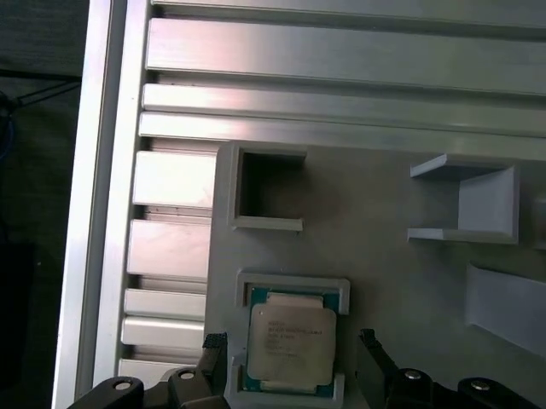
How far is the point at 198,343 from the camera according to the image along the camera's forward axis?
0.626 ft

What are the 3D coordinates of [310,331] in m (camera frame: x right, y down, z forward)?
(0.020, 0.062, 0.169)

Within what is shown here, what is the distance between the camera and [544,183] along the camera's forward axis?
0.185 meters

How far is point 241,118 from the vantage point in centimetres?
19.6

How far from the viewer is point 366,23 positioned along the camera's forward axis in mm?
199

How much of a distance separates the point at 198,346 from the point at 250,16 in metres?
0.195

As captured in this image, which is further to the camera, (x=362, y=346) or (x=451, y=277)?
(x=451, y=277)

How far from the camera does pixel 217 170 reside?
18.9 centimetres

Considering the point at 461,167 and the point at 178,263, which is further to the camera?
the point at 178,263

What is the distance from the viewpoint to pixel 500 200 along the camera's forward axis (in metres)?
0.151

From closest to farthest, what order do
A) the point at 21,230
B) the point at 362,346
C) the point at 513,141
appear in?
the point at 362,346
the point at 513,141
the point at 21,230

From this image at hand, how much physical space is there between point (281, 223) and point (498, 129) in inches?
5.69

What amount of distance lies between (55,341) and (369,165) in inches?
47.02

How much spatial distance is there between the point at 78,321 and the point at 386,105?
217 millimetres

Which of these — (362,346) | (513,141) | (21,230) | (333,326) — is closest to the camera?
(362,346)

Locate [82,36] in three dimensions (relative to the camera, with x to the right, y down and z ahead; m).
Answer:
(-0.622, -0.566, 1.101)

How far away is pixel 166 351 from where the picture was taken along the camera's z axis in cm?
19.2

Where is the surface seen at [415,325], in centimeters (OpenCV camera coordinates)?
(7.8, 6.4, 18.2)

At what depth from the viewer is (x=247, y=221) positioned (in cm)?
14.7

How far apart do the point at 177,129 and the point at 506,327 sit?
0.196 m

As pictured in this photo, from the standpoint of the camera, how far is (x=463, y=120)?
0.194 m

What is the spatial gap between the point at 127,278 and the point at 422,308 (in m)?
0.166
